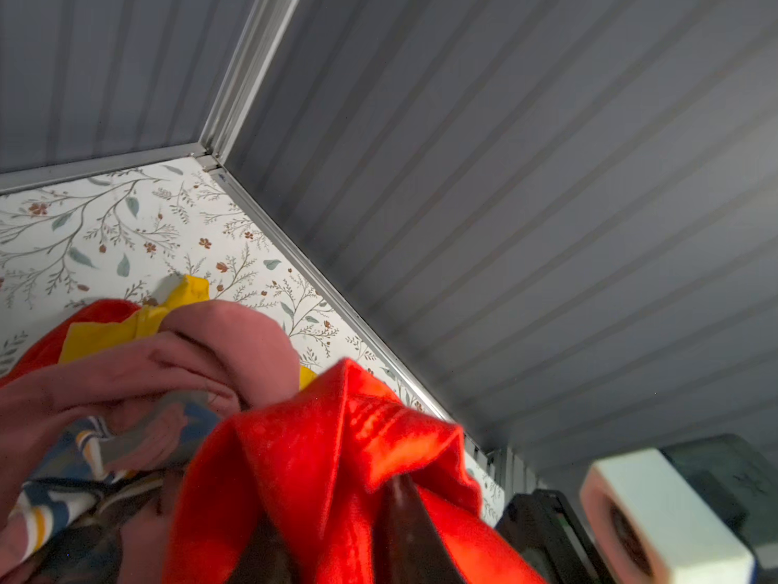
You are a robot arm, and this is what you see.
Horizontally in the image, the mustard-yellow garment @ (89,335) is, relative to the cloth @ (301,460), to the left.
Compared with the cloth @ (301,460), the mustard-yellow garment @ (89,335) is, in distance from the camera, farther.
